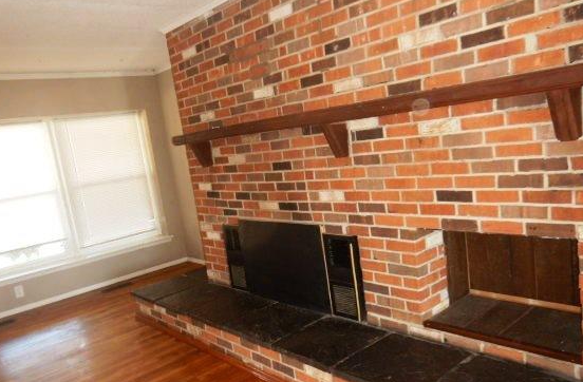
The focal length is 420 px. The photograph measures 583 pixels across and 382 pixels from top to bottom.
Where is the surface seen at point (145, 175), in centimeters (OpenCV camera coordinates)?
(-184, -19, 530)

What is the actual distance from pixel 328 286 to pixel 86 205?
11.4ft

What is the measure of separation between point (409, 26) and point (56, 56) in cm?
335

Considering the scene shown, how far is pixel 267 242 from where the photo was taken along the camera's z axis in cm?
294

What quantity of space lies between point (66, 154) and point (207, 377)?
324cm

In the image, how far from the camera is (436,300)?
2274 millimetres

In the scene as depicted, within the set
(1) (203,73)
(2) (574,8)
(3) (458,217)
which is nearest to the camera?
(2) (574,8)

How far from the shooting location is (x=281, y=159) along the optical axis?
8.85 feet

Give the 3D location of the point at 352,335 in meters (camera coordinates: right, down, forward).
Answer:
(0.33, 0.79, 2.37)

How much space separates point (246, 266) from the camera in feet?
10.4

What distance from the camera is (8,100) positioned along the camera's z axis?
432 cm

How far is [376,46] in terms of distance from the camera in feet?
6.67

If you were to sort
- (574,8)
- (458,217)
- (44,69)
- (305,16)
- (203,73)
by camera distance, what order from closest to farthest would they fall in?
1. (574,8)
2. (458,217)
3. (305,16)
4. (203,73)
5. (44,69)

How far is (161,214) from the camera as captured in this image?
541cm

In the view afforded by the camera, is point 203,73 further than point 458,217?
Yes

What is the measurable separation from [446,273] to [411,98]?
1.05m

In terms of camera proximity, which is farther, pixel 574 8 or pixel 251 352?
pixel 251 352

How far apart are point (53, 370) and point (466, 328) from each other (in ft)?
9.33

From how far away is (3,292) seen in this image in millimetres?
4324

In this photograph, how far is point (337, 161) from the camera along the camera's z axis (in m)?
2.38

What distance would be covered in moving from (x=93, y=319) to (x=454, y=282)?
3.28 metres

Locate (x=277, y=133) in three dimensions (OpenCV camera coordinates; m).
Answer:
(-0.09, -0.36, 2.68)
